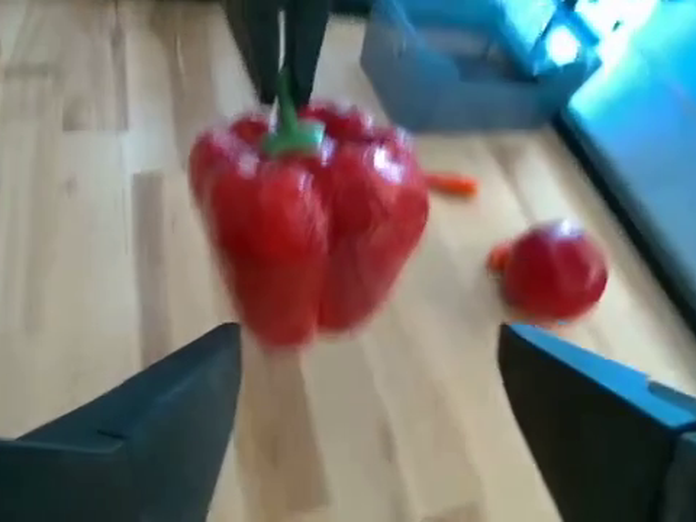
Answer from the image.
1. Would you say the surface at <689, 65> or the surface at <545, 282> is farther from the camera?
the surface at <689, 65>
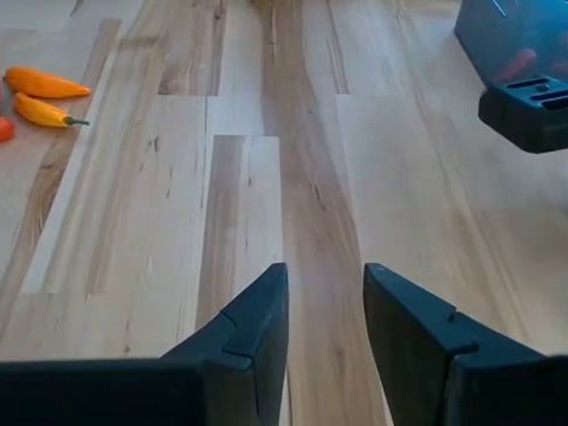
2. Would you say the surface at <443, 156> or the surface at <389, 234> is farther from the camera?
the surface at <443, 156>
